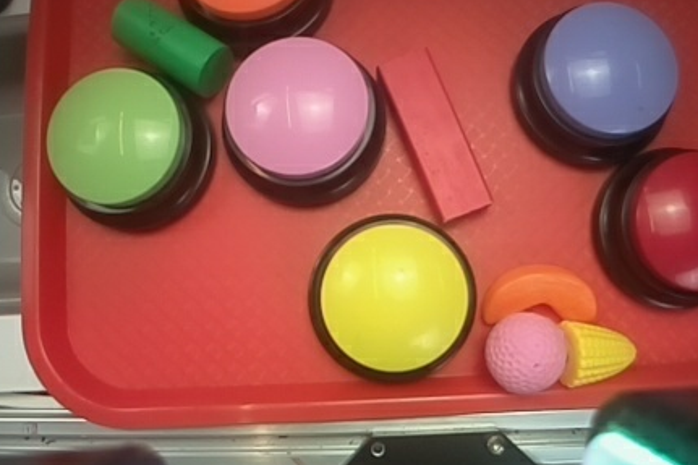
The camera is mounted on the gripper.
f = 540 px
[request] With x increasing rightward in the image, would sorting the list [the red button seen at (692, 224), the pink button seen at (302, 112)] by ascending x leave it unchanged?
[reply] No.
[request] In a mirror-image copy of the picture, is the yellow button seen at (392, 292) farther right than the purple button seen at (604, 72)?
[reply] Yes.
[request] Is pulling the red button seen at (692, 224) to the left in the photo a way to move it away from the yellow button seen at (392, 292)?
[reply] No.
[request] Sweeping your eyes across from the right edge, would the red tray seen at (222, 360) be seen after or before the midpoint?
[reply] After.
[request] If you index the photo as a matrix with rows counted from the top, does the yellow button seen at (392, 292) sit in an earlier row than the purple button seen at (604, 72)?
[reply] No.
